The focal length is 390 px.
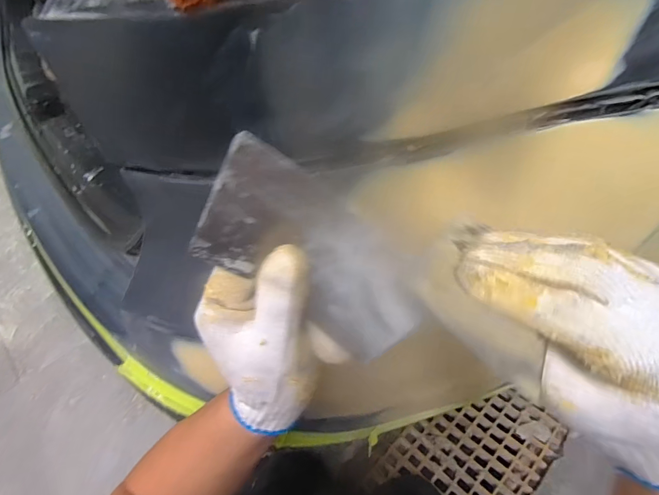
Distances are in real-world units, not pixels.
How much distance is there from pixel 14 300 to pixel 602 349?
5.803ft

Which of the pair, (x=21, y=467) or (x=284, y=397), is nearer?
(x=284, y=397)

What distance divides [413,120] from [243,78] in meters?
0.128

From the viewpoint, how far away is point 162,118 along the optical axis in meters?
0.242

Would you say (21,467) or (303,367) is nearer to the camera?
(303,367)

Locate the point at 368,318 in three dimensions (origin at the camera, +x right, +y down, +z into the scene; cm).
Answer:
(2.2, 4.1, 22.8)

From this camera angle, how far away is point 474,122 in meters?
0.319

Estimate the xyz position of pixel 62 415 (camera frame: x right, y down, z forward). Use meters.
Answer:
(-0.768, 0.482, 1.058)

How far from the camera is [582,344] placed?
18.4 centimetres

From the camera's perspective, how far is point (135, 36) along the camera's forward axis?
0.661 ft

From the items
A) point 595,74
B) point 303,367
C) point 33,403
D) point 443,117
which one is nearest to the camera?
point 303,367

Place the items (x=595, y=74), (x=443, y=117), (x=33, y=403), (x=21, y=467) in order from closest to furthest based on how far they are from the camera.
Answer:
(x=443, y=117) → (x=595, y=74) → (x=21, y=467) → (x=33, y=403)

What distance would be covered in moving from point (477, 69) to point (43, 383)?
141.5 cm

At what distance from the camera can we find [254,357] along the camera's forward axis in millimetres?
223

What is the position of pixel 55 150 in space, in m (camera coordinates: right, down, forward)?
(-0.498, -0.177, 0.667)

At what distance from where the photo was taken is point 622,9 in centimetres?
31.1

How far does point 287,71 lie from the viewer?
22.2 cm

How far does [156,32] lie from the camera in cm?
19.8

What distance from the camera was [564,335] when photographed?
18.6 centimetres

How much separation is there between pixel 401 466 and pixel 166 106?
1024 mm

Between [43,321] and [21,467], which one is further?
[43,321]

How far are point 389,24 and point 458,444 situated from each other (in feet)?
3.451

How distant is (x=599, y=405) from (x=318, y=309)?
0.147 meters
